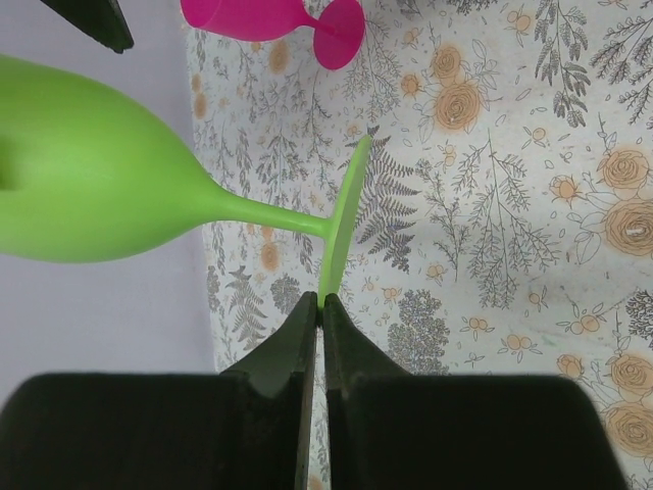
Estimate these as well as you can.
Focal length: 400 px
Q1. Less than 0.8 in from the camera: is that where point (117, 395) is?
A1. No.

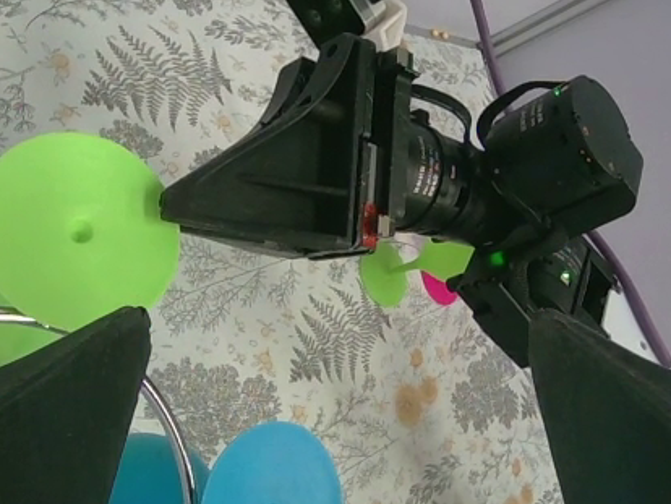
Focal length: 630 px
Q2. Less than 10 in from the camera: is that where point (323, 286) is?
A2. No.

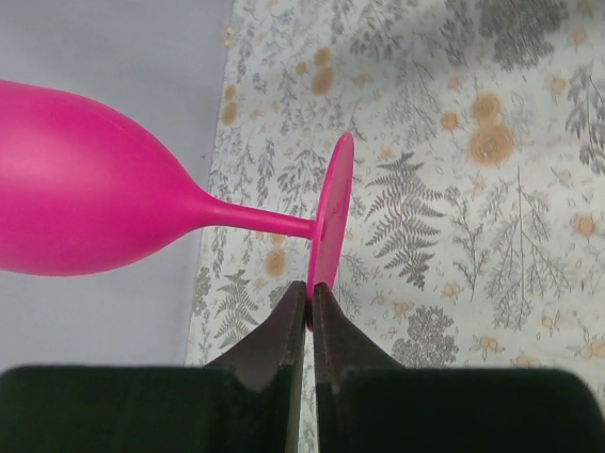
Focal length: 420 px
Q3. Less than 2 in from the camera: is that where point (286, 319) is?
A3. No.

